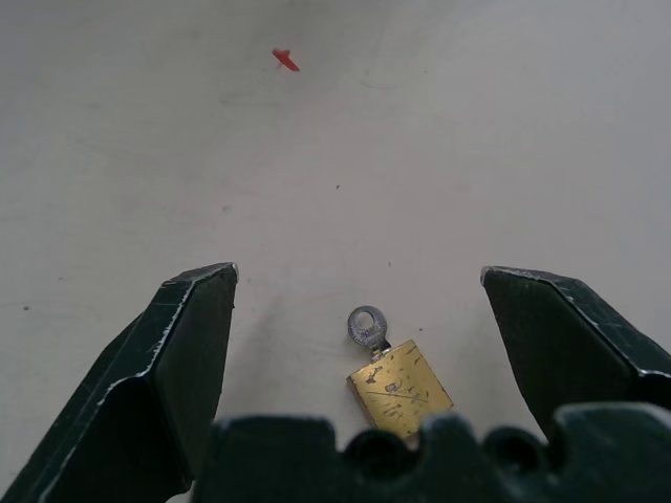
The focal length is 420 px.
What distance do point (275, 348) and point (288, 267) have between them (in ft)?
0.085

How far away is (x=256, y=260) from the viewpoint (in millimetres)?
133

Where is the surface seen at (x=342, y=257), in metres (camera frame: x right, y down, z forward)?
(0.003, 0.002, 0.135)

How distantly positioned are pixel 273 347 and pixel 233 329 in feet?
0.043

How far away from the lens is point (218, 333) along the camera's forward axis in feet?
0.288

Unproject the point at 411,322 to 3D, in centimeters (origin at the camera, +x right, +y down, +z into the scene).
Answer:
(2.4, 2.2, 12.6)

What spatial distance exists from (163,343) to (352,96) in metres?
0.131

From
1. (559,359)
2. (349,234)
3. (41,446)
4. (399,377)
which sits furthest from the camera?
(349,234)

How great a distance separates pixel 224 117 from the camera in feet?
0.515

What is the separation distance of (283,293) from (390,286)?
0.110 feet

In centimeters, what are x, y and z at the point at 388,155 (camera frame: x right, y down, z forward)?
(2.1, -3.5, 15.3)

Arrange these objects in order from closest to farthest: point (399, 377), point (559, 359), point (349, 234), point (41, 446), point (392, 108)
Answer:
1. point (41, 446)
2. point (559, 359)
3. point (399, 377)
4. point (349, 234)
5. point (392, 108)

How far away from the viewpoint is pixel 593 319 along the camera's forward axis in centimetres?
6.6

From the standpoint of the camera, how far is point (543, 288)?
3.01 inches

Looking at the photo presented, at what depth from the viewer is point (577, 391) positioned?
68 millimetres

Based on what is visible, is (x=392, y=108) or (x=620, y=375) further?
(x=392, y=108)

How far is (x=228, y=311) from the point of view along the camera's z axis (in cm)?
9.5

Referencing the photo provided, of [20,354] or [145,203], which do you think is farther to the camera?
[145,203]

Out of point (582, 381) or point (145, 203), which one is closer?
point (582, 381)

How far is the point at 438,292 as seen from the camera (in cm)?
13.1

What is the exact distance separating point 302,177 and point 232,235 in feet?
0.106

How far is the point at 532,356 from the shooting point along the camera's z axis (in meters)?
0.082
